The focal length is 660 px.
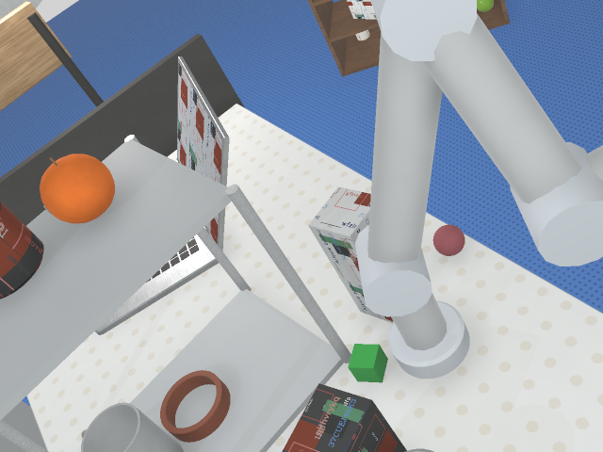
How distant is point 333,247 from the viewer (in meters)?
0.793

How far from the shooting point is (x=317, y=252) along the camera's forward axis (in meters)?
1.017

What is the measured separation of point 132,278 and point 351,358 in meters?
0.310

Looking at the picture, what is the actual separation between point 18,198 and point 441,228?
0.833 meters

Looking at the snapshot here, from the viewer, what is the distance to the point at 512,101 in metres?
0.503

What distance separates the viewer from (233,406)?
2.855ft

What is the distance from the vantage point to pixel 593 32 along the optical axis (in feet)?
6.906

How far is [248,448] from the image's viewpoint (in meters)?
0.815

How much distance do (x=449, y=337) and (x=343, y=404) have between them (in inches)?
8.03

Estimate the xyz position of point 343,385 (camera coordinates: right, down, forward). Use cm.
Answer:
(5.3, 20.1, 83.1)

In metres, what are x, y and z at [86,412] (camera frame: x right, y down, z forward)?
(-0.317, 0.276, 0.992)

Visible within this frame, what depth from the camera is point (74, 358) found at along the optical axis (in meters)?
1.089

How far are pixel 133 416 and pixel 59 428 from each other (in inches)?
8.84

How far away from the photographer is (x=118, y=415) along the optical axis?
32.68 inches

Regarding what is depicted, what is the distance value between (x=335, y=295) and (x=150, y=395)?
0.299 meters

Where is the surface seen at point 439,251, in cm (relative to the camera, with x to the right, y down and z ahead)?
(18.7, 3.5, 88.8)

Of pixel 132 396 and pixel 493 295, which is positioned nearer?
pixel 493 295

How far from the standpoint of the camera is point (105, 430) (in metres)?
0.830

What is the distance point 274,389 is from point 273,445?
0.243ft
